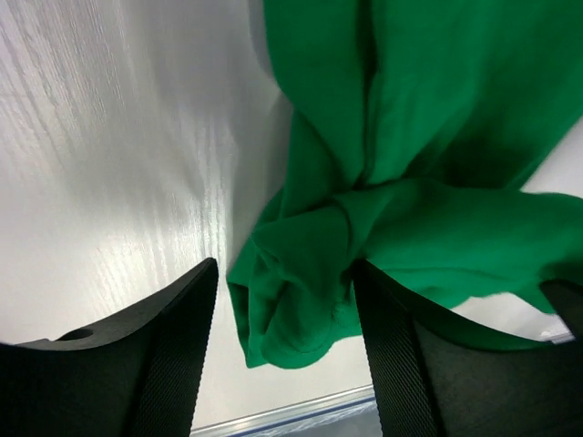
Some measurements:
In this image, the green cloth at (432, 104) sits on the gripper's right.
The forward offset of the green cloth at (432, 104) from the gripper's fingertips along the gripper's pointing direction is 1.2 in.
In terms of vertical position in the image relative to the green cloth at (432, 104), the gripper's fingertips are further down.
